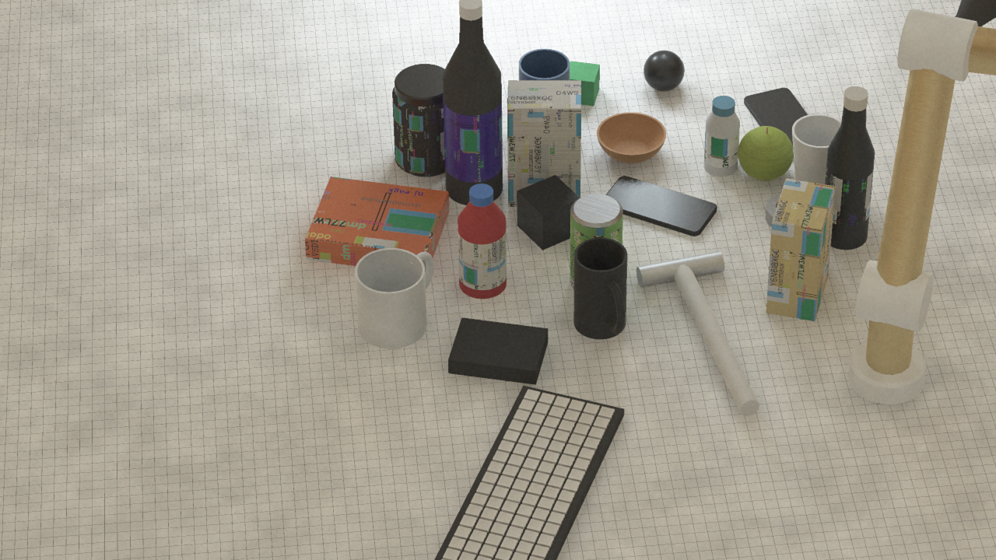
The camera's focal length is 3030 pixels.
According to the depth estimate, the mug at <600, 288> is three hundred seventy-four centimetres from the camera.
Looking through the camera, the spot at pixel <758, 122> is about four hundred twelve centimetres away.
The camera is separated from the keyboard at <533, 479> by three hundred fifty-eight centimetres.
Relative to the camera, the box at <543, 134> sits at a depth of three hundred ninety-one centimetres.
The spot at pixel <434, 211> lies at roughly three hundred ninety-three centimetres from the camera.
